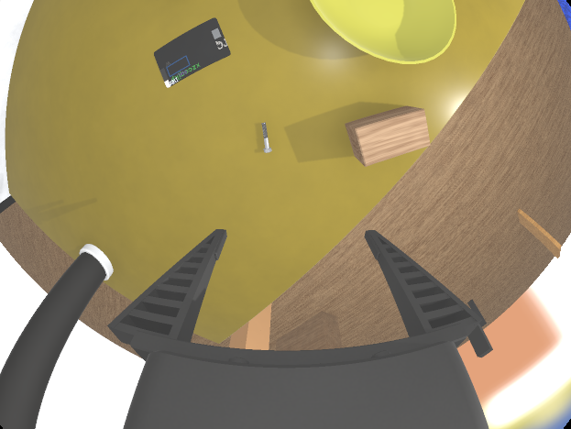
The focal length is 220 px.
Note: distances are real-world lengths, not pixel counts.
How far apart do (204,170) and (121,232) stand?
21.2cm

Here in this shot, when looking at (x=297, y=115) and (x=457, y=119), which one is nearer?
(x=297, y=115)

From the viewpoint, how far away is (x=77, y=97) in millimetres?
190

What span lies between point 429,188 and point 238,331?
56.21 inches

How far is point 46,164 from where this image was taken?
23.7cm

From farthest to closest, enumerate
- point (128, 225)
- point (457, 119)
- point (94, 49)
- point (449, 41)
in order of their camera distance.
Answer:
1. point (457, 119)
2. point (128, 225)
3. point (94, 49)
4. point (449, 41)

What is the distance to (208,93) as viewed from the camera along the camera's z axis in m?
0.211

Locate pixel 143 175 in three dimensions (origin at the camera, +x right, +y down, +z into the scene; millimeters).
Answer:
(-198, -54, 260)

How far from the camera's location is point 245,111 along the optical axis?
0.223 m

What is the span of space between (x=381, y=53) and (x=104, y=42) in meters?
0.346

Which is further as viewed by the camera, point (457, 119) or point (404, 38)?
point (457, 119)

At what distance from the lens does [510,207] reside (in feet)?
3.784

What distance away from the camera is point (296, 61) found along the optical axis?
19.5 centimetres

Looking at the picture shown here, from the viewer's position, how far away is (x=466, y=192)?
110.3 centimetres

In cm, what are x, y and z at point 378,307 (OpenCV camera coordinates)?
(79.2, 79.5, 165.5)

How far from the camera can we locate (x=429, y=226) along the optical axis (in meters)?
1.238

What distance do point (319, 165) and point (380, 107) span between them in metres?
0.103

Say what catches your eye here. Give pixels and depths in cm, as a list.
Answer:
- bolt (266, 138): 23.4 cm
- bowl (391, 22): 15.9 cm
- block (388, 134): 19.4 cm
- card (192, 52): 18.4 cm
